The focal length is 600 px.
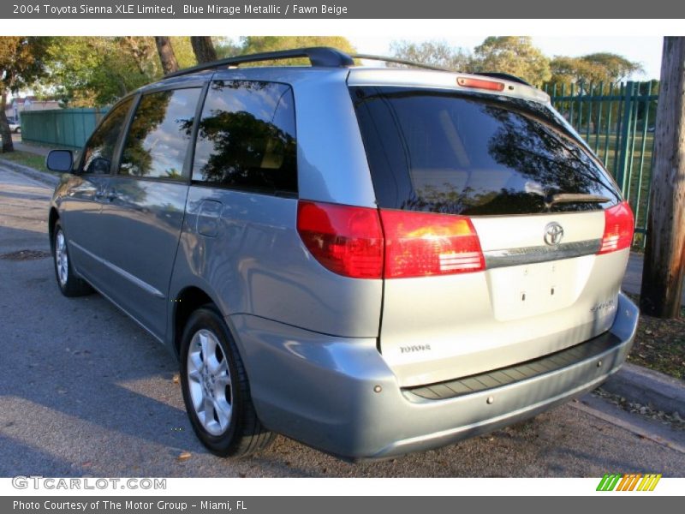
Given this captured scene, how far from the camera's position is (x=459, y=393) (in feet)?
7.83

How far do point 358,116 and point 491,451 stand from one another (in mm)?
1935

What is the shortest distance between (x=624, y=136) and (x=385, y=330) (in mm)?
6729

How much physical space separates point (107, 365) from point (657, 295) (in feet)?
14.1

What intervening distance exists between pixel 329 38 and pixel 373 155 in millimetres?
37016

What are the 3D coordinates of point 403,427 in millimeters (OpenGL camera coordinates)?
(235, -652, -2293)

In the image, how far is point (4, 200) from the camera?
12992 mm

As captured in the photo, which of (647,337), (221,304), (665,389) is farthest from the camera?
(647,337)

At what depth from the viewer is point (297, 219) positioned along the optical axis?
242 centimetres

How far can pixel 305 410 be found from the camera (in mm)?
2424

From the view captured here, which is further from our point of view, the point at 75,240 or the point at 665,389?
the point at 75,240

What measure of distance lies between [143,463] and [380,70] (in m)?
2.24

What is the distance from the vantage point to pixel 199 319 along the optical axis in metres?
3.05

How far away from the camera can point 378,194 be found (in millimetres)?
2293

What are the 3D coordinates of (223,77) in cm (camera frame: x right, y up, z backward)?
(-65, 97, -323)

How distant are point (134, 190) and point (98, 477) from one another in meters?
1.81

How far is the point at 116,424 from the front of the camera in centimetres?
343

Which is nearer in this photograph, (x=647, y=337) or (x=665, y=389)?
(x=665, y=389)

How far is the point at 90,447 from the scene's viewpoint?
317cm

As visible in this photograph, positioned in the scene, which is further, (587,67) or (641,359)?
(587,67)

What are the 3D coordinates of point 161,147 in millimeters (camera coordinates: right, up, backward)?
(-1127, 679, -3719)

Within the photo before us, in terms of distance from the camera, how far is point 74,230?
17.1ft

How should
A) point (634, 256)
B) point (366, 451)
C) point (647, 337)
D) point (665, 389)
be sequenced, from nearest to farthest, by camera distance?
point (366, 451) < point (665, 389) < point (647, 337) < point (634, 256)
